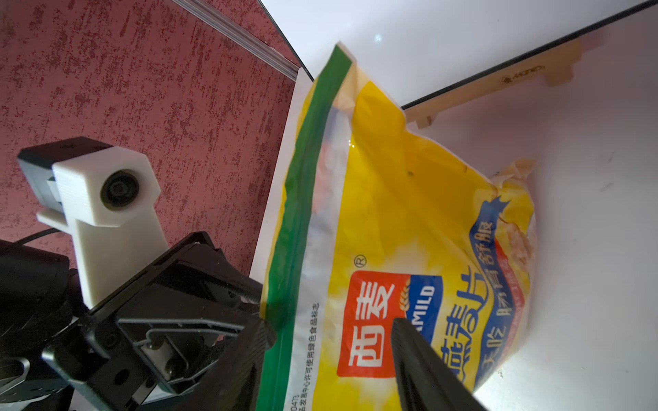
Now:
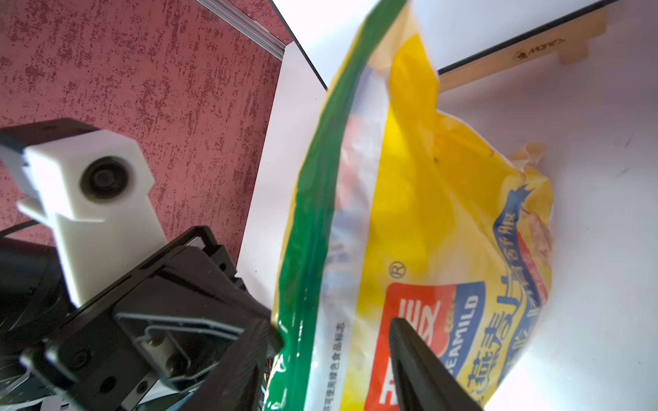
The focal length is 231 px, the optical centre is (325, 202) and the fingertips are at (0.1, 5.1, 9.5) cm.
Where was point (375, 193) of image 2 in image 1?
[342, 201]
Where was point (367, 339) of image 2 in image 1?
[336, 313]
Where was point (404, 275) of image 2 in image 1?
[365, 265]
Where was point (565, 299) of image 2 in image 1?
[553, 307]
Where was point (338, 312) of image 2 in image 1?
[313, 294]
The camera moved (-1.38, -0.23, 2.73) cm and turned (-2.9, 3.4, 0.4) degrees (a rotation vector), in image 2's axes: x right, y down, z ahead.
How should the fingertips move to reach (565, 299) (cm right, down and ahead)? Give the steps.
In image 1: (553, 307)
Lens distortion: small
Corrected for the turn = (553, 307) rotated by (2.9, -3.4, -0.4) degrees = (524, 287)
Disparity in x = 524 − 565 = -41 px
Pixels from centre = 524 − 325 = 199 px
Depth = (focal length × move right − pixels from centre × move ahead) / disparity = (231 × (-1.38) − 199 × 2.73) / (-41) = (-318.78 − 543.27) / (-41) = -862.05 / (-41) = 21.0 cm
Right of the camera ≈ 21.9 cm
Down from the camera ≈ 8.3 cm
Offset = (right, down, depth) − fingertips = (21.9, 8.3, 21.0) − (0.1, 5.1, 9.5) = (21.8, 3.2, 11.5) cm
Between the fingers? no
